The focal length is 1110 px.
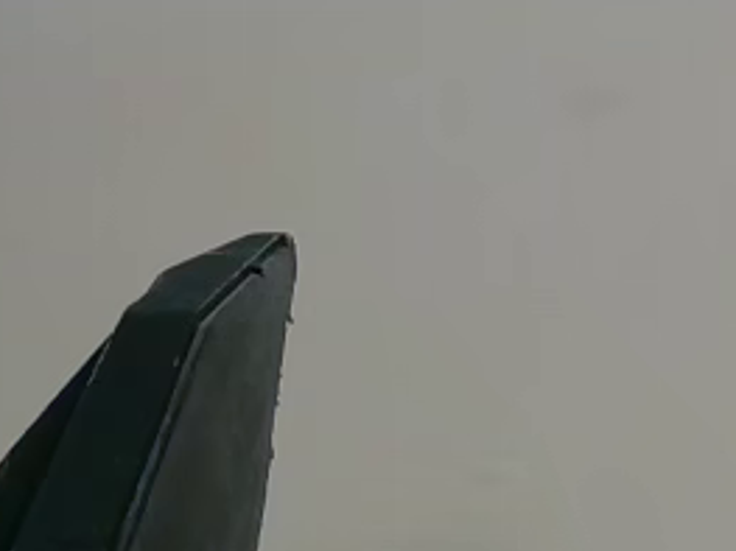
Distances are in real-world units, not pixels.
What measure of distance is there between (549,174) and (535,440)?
8.9 centimetres

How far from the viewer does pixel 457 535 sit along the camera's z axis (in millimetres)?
206

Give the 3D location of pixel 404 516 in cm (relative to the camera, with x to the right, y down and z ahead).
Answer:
(0.7, 4.5, 21.0)

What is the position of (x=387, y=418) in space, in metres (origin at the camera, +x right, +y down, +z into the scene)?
(0.005, 0.029, 0.227)

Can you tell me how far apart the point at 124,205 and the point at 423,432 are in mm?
96

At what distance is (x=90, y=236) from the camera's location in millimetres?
262

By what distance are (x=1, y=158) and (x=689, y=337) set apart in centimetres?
17.3

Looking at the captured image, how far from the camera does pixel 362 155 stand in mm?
290

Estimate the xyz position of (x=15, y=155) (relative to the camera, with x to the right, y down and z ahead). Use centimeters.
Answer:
(-8.6, -3.0, 28.4)

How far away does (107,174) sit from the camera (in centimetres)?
27.9

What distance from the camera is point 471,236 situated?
26.8 cm

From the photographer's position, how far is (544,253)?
264 millimetres

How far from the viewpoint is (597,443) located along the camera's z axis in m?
0.223

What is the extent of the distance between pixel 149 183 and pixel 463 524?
0.121m

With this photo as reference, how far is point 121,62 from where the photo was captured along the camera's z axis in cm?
31.8

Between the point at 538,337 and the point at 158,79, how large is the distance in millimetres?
136

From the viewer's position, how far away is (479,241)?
0.267 meters
